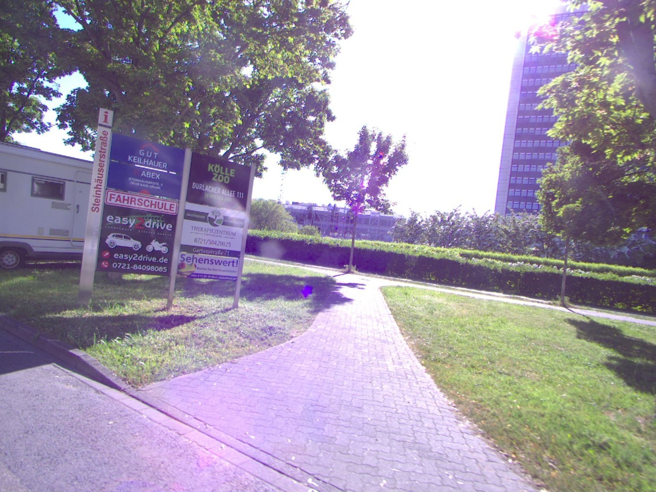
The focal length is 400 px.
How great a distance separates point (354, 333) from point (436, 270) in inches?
679

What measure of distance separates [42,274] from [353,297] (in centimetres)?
823

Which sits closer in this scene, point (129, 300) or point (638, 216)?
point (129, 300)

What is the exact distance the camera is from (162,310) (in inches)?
288

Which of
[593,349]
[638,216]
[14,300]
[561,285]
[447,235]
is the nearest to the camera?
[14,300]

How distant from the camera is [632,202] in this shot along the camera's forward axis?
9.97 m

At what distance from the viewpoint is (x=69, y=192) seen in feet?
34.3

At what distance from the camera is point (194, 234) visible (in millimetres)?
7556

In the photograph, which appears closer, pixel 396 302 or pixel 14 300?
pixel 14 300

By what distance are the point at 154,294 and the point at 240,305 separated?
1.93m

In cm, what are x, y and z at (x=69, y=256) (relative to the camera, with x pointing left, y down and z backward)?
(681, 28, -1049)

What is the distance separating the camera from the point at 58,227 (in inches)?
405

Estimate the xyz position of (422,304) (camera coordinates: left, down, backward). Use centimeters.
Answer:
(-298, 177, -1274)

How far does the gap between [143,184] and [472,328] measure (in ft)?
25.3

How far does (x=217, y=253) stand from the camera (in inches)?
306

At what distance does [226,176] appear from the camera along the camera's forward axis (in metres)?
7.78

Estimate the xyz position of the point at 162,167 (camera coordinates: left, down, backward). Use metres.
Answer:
(2.94, -1.34, -7.15)

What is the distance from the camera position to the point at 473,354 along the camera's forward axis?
6786 mm

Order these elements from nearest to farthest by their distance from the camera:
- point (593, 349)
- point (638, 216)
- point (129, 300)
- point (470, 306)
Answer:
point (129, 300) < point (593, 349) < point (638, 216) < point (470, 306)

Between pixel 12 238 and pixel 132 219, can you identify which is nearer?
pixel 132 219

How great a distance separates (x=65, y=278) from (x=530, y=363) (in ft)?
32.5

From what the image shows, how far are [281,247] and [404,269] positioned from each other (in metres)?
8.62

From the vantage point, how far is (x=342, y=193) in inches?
850
